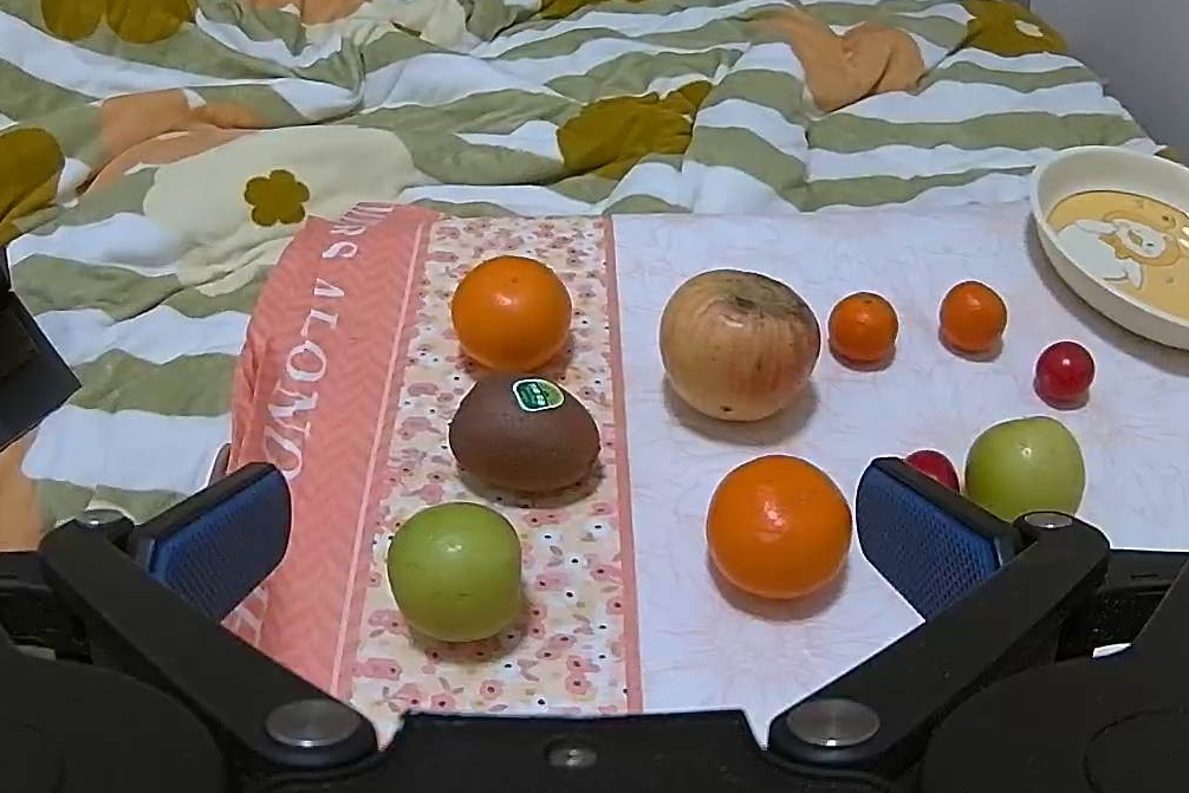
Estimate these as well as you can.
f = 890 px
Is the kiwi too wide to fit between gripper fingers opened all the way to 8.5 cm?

No.

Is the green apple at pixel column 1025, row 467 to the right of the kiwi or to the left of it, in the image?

right

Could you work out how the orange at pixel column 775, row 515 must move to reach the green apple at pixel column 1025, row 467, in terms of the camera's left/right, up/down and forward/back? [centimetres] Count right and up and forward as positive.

[10.8, 1.2, 0.4]

